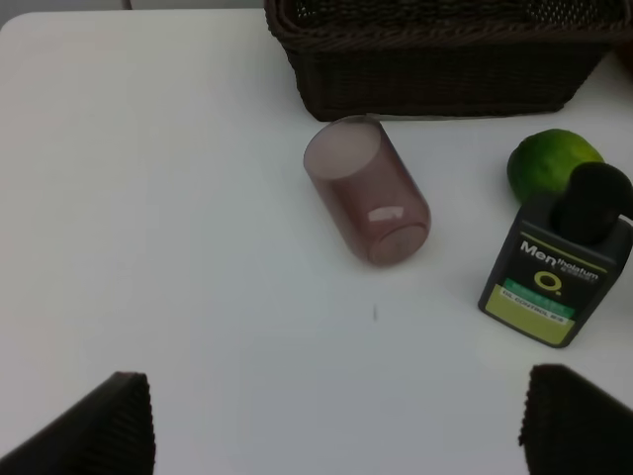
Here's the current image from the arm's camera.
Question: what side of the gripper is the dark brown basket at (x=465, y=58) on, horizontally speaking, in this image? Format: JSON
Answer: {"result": "right"}

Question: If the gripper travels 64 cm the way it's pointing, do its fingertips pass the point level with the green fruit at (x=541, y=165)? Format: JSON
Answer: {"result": true}

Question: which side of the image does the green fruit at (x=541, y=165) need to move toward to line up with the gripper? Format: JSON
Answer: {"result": "left"}

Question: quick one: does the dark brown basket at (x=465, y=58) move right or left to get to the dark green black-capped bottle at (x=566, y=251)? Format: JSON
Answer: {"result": "right"}

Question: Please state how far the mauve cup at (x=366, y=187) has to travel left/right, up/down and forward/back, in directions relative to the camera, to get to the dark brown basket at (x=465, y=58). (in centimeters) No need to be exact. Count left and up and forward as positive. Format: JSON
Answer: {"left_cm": -8, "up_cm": 11, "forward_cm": 6}

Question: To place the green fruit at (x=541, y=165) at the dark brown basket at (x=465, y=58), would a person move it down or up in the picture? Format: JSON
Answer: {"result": "up"}

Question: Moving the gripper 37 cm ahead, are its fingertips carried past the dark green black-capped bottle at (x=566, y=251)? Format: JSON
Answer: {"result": true}

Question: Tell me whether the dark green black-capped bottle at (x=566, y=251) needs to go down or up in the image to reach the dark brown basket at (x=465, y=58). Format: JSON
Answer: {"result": "up"}

